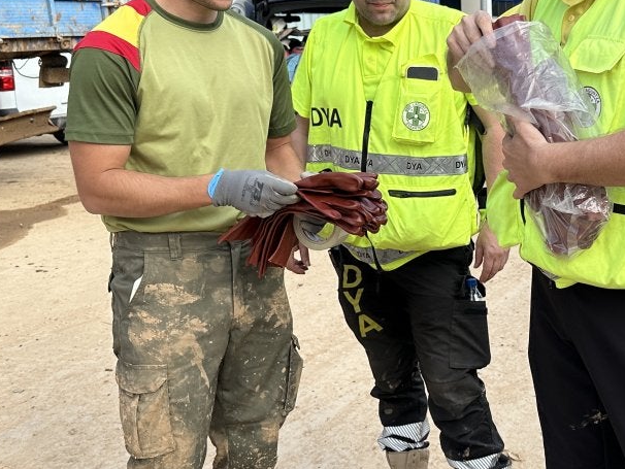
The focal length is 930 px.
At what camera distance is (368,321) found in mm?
3105

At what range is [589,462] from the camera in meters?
2.31

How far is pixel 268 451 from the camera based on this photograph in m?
2.74

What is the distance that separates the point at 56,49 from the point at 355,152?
733 cm

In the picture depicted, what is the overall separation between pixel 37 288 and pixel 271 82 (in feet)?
13.9

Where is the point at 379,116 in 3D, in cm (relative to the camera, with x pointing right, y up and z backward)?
(21, 37, -295)

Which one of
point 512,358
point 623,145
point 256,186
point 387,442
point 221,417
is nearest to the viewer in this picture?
point 623,145

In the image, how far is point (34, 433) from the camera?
14.0 ft

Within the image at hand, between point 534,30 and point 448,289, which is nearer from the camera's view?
point 534,30

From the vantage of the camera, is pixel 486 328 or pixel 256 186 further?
pixel 486 328

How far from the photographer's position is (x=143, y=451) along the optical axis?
97.3 inches

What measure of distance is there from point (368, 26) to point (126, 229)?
1.06 metres

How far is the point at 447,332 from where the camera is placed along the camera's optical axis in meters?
2.91

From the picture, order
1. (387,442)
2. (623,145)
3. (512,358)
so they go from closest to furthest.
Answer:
(623,145) → (387,442) → (512,358)

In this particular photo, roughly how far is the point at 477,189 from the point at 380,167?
1.47 feet

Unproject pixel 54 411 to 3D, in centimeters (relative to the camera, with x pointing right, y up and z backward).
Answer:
(-114, -79, -447)

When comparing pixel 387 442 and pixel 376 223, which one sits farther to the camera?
pixel 387 442

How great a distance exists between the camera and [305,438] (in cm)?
402

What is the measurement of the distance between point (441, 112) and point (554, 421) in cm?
105

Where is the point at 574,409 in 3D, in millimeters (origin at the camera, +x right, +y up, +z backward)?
(651, -435, -2277)

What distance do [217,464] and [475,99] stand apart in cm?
135

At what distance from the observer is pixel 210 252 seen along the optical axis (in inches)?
98.8

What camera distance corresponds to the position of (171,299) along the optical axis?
246 cm
